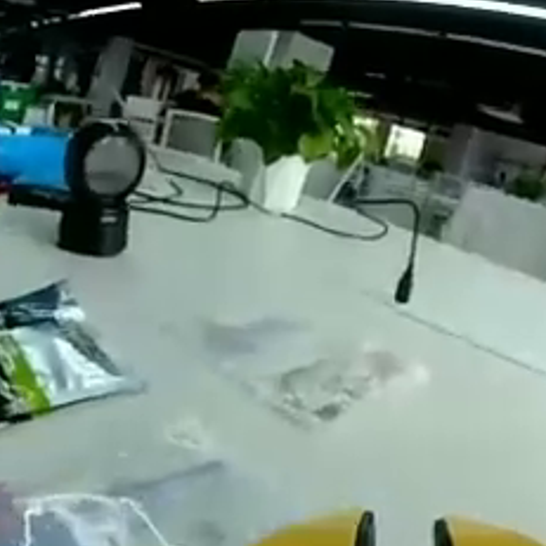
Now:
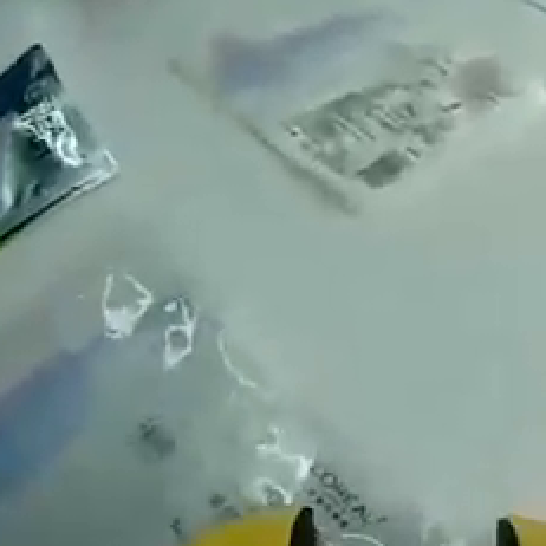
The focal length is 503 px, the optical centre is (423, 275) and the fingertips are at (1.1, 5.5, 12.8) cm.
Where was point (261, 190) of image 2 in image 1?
[251, 418]
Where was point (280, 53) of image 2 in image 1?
[243, 334]
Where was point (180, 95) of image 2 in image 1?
[179, 350]
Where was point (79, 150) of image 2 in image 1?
[114, 367]
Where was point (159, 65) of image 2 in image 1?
[154, 325]
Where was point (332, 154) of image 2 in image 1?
[293, 401]
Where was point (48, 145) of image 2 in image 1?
[88, 356]
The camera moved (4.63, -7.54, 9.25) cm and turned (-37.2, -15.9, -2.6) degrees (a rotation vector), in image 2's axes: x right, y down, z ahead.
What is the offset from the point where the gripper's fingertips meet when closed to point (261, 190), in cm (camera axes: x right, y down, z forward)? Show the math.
Same point in image 1: (251, 418)
Lens distortion: significant, but it mostly cancels in the depth
Without the rotation = (251, 418) rotated by (37.2, 15.9, 2.6) degrees = (400, 73)
Shift in x = 400 - 261 = 139 px
Pixels from centre = 400 - 423 = -23 px
Depth = (focal length × move right - pixels from centre × move ahead) / shift = (503 × 4.63 - (-23) × 9.25) / 139 = (2328.89 - (-212.75)) / 139 = 2541.64 / 139 = 18.3 cm
Right of the camera ≈ -6.2 cm
Down from the camera ≈ -3.3 cm
Offset = (right, down, depth) - fingertips = (-6.2, -3.3, 18.3) - (1.1, 5.5, 12.8) = (-7.3, -8.8, 5.5) cm
Would the fingertips close on that exact spot? no
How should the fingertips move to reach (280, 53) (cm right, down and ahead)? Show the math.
Same point in image 1: (243, 334)
Lens distortion: significant, but it mostly cancels in the depth
Without the rotation = (243, 334) rotated by (37.2, 15.9, 2.6) degrees = (385, -22)
Shift in x = 385 - 280 = 105 px
Pixels from centre = 385 - 423 = -38 px
Depth = (focal length × move right - pixels from centre × move ahead) / shift = (503 × 4.63 - (-38) × 9.25) / 105 = (2328.89 - (-351.5)) / 105 = 2680.39 / 105 = 25.5 cm
Right of the camera ≈ -8.1 cm
Down from the camera ≈ -12.6 cm
Offset = (right, down, depth) - fingertips = (-8.1, -12.6, 25.5) - (1.1, 5.5, 12.8) = (-9.2, -18.1, 12.7) cm
Would the fingertips close on that exact spot? no
